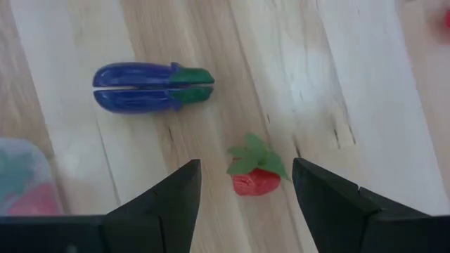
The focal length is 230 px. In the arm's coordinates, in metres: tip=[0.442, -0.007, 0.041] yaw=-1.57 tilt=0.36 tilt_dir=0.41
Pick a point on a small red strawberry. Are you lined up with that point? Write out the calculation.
Small red strawberry: at (256, 178)
Spot straight below the gripper: (250, 158)
Offset right in the image ≈ 0.004 m
Offset up in the image ≈ -0.009 m
Image right, in the arm's axes = (cos(yaw), sin(yaw)) = (cos(-1.57), sin(-1.57)) = (0.001, -1.000)
Image up, in the arm's axes = (-sin(yaw), cos(yaw)) = (1.000, 0.001)
Move = offset right × image right + offset up × image up = 0.004 × (0.001, -1.000) + (-0.009) × (1.000, 0.001) = (-0.009, -0.004) m
New position = tip + move = (0.442, -0.007) + (-0.009, -0.004) = (0.433, -0.011) m
Distance to move = √((-0.009)² + (-0.004)²) = 0.010 m
Lined up (within 0.02 m)? 0.010 < 0.02, so yes
